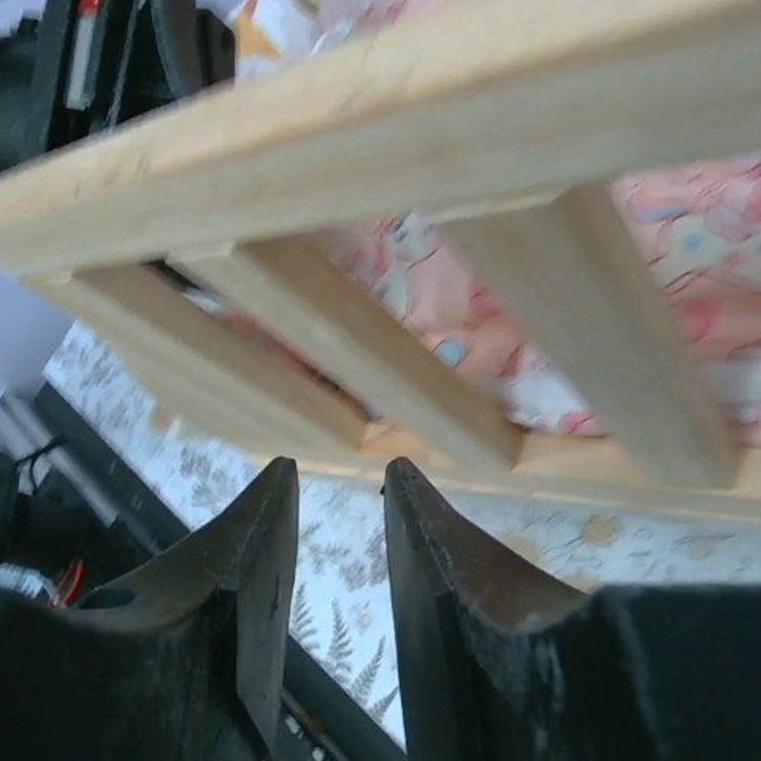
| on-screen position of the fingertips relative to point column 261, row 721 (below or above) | Above. |
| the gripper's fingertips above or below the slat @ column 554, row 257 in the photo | Below. |
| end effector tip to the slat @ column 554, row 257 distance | 62 mm. |
